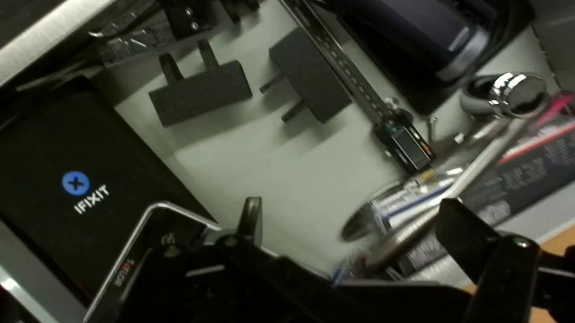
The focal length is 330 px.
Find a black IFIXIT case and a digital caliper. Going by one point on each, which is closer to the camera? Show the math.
Black IFIXIT case: at (67, 148), depth ≈ 27.4 cm
Digital caliper: at (406, 148), depth ≈ 30.2 cm
Compare the depths: 27.4 < 30.2
Closer to the camera: black IFIXIT case
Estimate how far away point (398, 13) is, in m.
0.242
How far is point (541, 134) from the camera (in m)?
0.296
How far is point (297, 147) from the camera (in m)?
0.317
